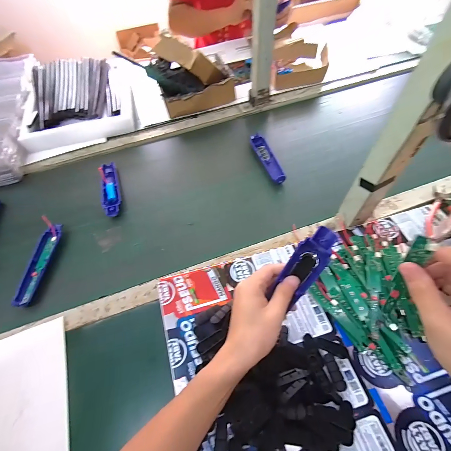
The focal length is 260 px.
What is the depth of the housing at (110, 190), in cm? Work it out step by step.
Opposite edges: (108, 164), (112, 217)
Physical size: about 12.6 cm
Size in the image = sqrt((112 - 108)^2 + (217 - 164)^2) = 53 px
Depth = focal length * physical size / size in the image = 260 * 12.6 / 53 = 61.8 cm
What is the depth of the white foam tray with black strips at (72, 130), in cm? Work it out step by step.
Opposite edges: (18, 140), (134, 102)
Physical size: about 36.8 cm
Size in the image = sqrt((134 - 18)^2 + (140 - 102)^2) = 122 px
Depth = focal length * physical size / size in the image = 260 * 36.8 / 122 = 78.4 cm
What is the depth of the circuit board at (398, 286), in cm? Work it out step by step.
Opposite edges: (428, 238), (387, 313)
Physical size: about 9.1 cm
Size in the image = sqrt((428 - 387)^2 + (313 - 238)^2) = 85 px
Depth = focal length * physical size / size in the image = 260 * 9.1 / 85 = 27.8 cm
